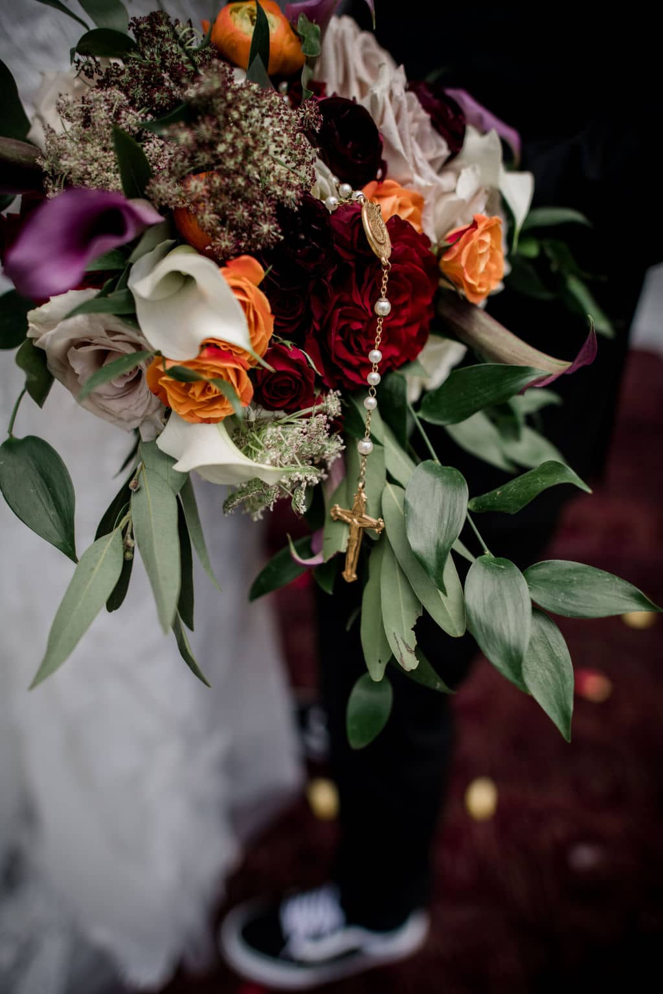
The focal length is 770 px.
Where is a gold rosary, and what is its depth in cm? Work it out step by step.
Pixel: (373, 376)
Edge pixels: (349, 582), (373, 204)
Apparent size = sqrt((373 - 349)^2 + (582 - 204)^2) = 379 px
True size ≈ 16.9 cm
Distance = focal length * true size / apparent size = 770 * 16.9 / 379 = 34.3 cm
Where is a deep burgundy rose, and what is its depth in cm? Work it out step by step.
Pixel: (359, 317)
Edge pixels: (323, 381), (427, 237)
Apparent size = sqrt((427 - 323)^2 + (381 - 237)^2) = 178 px
True size ≈ 7.8 cm
Distance = focal length * true size / apparent size = 770 * 7.8 / 178 = 33.7 cm
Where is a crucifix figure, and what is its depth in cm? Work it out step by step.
Pixel: (356, 530)
Edge pixels: (350, 582), (360, 483)
Apparent size = sqrt((360 - 350)^2 + (582 - 483)^2) = 100 px
True size ≈ 4.5 cm
Distance = focal length * true size / apparent size = 770 * 4.5 / 100 = 34.6 cm
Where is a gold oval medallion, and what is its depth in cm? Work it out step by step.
Pixel: (376, 230)
Edge pixels: (367, 200), (384, 259)
Apparent size = sqrt((384 - 367)^2 + (259 - 200)^2) = 61 px
True size ≈ 2.6 cm
Distance = focal length * true size / apparent size = 770 * 2.6 / 61 = 32.8 cm
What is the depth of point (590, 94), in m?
0.485
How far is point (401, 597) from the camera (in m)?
0.344
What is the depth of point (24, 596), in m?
0.525
